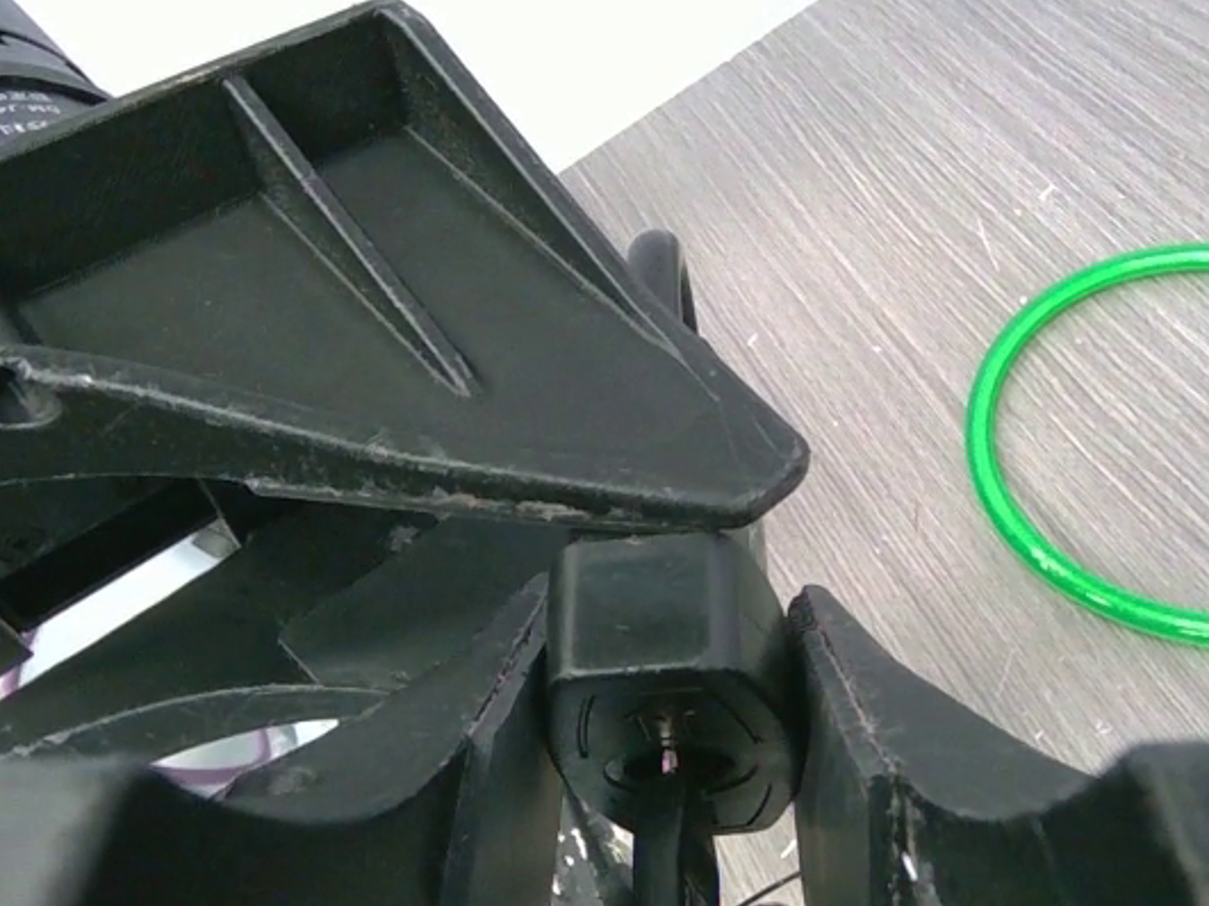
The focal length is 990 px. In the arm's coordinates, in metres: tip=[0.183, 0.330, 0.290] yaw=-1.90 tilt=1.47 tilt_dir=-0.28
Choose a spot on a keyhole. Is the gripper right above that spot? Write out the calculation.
Keyhole: at (663, 727)
Where the gripper would land: (676, 602)
Error right in the image ≈ 0.012 m
Error up in the image ≈ -0.031 m
Image right, in the arm's axes = (cos(yaw), sin(yaw)) = (cos(-1.90), sin(-1.90)) = (-0.323, -0.946)
Image up, in the arm's axes = (-sin(yaw), cos(yaw)) = (0.946, -0.323)
Move = error right * image right + error up * image up = 0.012 * (-0.323, -0.946) + (-0.031) * (0.946, -0.323) = (-0.033, -0.001) m
Target = tip + move = (0.183, 0.330) + (-0.033, -0.001) = (0.150, 0.329) m
Length of the move = sqrt((-0.033)^2 + (-0.001)^2) = 0.033 m
Lined up (within 0.02 m)? 0.033 >= 0.02, so no
